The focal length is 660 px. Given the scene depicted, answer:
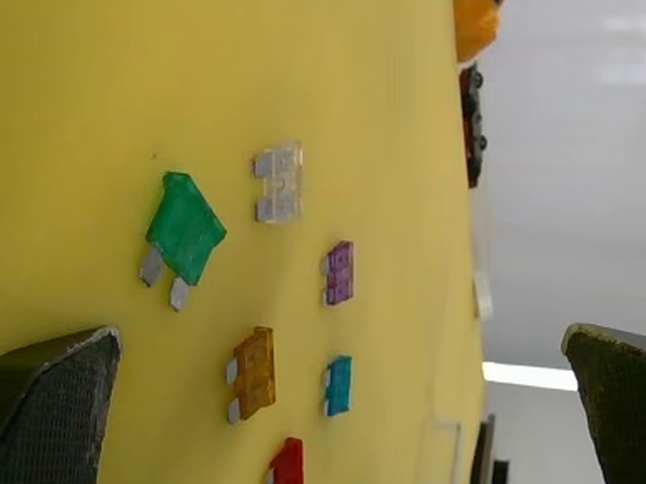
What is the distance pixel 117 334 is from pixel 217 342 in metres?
0.041

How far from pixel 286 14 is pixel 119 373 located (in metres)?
0.102

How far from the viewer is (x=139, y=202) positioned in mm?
109

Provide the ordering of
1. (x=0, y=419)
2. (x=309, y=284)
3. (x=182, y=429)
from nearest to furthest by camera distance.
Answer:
(x=0, y=419), (x=182, y=429), (x=309, y=284)

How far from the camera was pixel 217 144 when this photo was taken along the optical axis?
134 mm

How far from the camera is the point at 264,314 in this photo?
0.160m

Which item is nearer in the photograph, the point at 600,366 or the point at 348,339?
the point at 600,366

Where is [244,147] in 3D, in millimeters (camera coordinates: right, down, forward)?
(-18, -21, 145)

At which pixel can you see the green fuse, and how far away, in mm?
[182, 229], 116 mm

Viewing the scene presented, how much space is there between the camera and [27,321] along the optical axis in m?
0.085

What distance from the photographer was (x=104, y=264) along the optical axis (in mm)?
101

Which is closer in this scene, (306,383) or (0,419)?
(0,419)

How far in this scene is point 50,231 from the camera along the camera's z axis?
0.090 metres

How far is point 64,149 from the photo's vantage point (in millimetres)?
92

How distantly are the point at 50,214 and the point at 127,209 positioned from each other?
0.018 meters

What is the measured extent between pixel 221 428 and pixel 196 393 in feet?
0.050

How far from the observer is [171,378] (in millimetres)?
119

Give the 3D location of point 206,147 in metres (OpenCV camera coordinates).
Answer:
(-0.024, -0.019, 0.129)
